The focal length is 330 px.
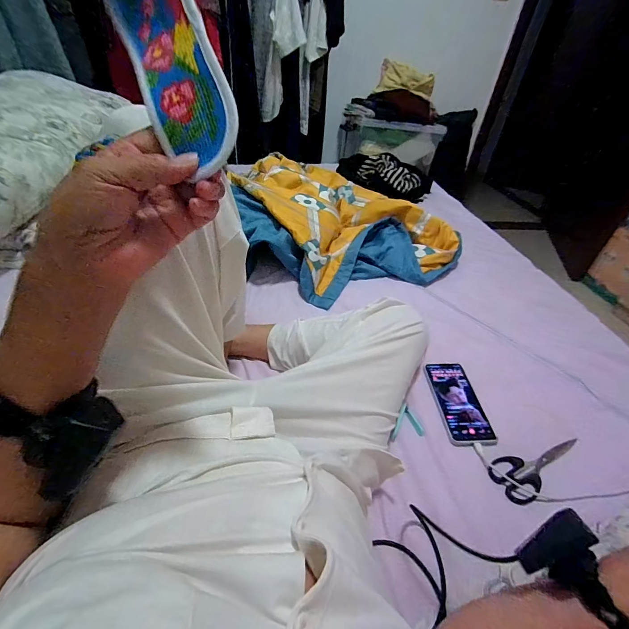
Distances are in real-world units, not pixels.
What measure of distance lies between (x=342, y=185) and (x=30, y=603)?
1165 mm

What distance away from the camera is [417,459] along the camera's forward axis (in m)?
0.515

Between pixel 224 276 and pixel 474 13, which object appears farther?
pixel 474 13

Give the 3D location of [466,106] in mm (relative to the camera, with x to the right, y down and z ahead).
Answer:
(949, -1294, 2065)

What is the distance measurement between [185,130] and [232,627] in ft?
0.952

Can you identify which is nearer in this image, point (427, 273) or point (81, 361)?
point (81, 361)

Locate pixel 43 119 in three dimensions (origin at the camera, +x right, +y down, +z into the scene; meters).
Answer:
(-0.655, -0.471, 0.800)

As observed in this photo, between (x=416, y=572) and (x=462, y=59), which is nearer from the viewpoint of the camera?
(x=416, y=572)

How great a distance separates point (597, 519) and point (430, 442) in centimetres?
21.8

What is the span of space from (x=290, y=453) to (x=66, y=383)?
200mm

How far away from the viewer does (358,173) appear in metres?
1.393

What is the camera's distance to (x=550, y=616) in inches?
11.36

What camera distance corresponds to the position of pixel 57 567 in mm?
183

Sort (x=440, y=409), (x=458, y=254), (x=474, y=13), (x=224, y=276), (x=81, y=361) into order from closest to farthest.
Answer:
(x=81, y=361)
(x=224, y=276)
(x=440, y=409)
(x=458, y=254)
(x=474, y=13)

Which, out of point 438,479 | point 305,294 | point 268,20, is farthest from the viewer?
point 268,20

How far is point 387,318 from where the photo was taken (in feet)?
1.924

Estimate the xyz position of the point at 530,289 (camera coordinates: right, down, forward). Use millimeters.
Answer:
(628, -73, 960)

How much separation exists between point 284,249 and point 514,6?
2.086m

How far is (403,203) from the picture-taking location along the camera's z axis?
94.9 cm

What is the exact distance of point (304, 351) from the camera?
62.1 centimetres

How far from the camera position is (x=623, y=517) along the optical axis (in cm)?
41.6

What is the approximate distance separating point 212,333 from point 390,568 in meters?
0.366

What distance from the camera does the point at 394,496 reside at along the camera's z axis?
480mm
